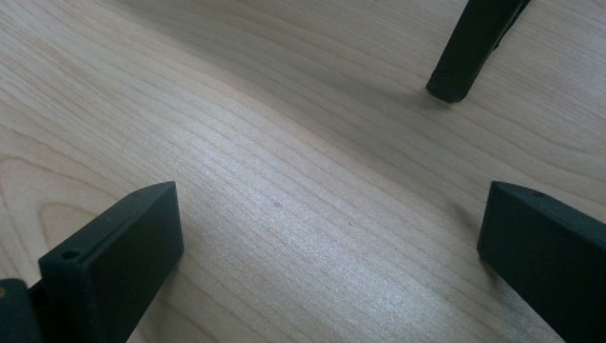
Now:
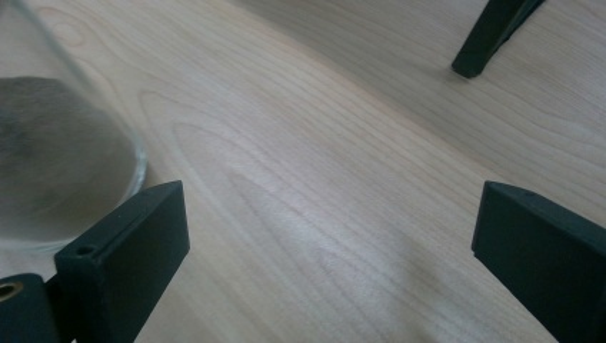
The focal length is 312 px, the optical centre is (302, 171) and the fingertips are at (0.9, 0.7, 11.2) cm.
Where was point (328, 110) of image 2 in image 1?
[259, 166]
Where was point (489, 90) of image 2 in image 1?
[479, 118]
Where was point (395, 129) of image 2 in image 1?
[353, 186]
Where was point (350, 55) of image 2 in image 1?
[295, 81]
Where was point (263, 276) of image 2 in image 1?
out of view
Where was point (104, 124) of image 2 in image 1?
out of view
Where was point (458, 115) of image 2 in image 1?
[441, 155]
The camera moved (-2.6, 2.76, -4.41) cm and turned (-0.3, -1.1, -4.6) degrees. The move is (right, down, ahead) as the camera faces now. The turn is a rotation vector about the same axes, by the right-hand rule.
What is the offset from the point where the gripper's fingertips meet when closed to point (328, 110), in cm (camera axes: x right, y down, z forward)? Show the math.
Same point in image 1: (259, 166)
Lens distortion: small
Without the rotation = (259, 166) rotated by (0.3, 1.1, 4.6) degrees = (266, 161)
Parallax in x = 266 - 328 = -62 px
Pixels from centre = 266 - 302 = -36 px
Depth = (focal length * move right - pixels from centre * move ahead) / parallax = (312 * (-2.6) - (-36) * (-4.41)) / (-62) = (-811.2 - 158.76) / (-62) = -969.96 / (-62) = 15.6 cm
Right of the camera = (x - centre x) * depth / focal length = (328 - 302) * 15.6 / 312 = 1.3 cm
Down from the camera = (y - centre y) * depth / focal length = (110 - 171) * 15.6 / 312 = -3.1 cm
From the fingertips = (right, down, depth) - fingertips = (1.3, -3.1, 15.6) - (0.9, 0.7, 11.2) = (0.4, -3.8, 4.4) cm
Is that point where the fingertips would close? no
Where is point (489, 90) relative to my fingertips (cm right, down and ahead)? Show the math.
Same point in image 1: (479, 118)
Lens distortion: small
Without the rotation = (479, 118) rotated by (0.3, 1.1, 4.6) degrees = (491, 130)
Parallax in y = 130 - 90 = 40 px
Pixels from centre = 130 - 171 = -41 px
Depth = (focal length * move down - pixels from centre * move ahead) / parallax = (312 * 2.76 - (-41) * (-4.41)) / 40 = (861.12 - 180.81) / 40 = 680.31 / 40 = 17.0 cm
Right of the camera = (x - centre x) * depth / focal length = (489 - 302) * 17.0 / 312 = 10.2 cm
Down from the camera = (y - centre y) * depth / focal length = (90 - 171) * 17.0 / 312 = -4.4 cm
From the fingertips = (right, down, depth) - fingertips = (10.2, -4.4, 17.0) - (0.9, 0.7, 11.2) = (9.3, -5.1, 5.8) cm
Is that point where the fingertips would close? no
